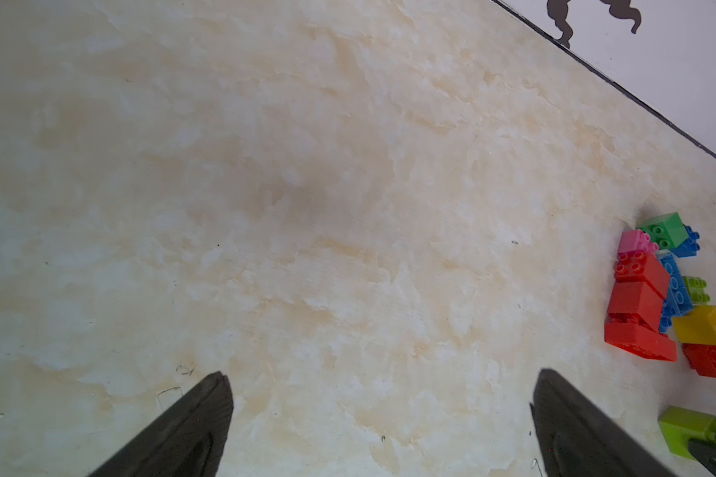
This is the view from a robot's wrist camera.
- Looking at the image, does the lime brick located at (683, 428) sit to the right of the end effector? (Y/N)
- Y.
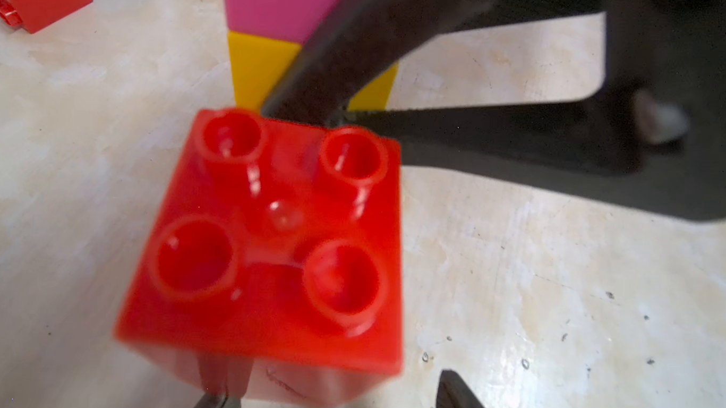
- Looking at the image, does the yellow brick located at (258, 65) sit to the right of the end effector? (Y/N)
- N.
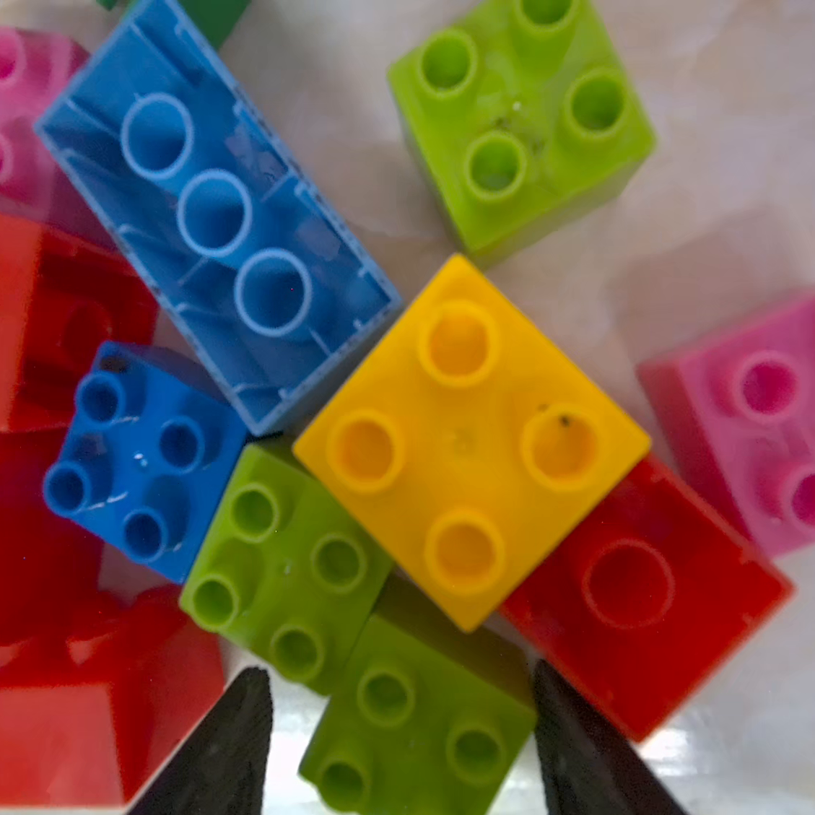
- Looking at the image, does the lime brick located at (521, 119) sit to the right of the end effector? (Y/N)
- Y.
